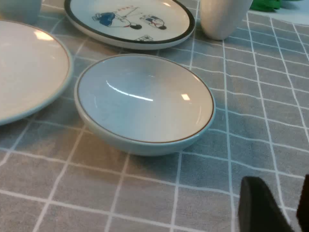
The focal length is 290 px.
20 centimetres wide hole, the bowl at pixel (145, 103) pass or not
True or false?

True

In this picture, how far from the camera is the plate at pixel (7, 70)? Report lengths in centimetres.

30.5

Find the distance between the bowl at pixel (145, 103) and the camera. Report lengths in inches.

12.4

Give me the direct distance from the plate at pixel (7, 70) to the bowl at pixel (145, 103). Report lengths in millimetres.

147

